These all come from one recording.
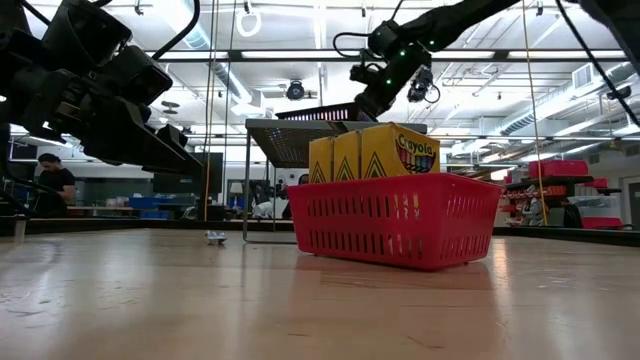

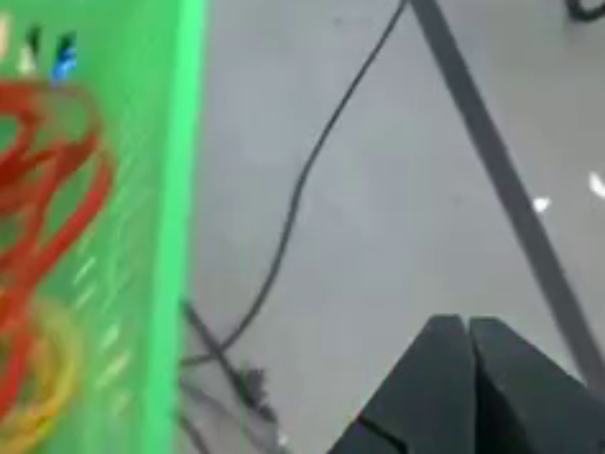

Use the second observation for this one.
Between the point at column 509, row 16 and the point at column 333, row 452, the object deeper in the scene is the point at column 509, row 16.
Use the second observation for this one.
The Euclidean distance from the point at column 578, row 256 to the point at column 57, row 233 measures 1.50m.
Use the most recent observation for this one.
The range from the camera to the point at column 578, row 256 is 1.56m.
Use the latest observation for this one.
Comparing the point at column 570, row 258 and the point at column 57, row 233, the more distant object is the point at column 570, row 258.
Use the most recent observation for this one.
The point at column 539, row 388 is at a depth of 0.08m.
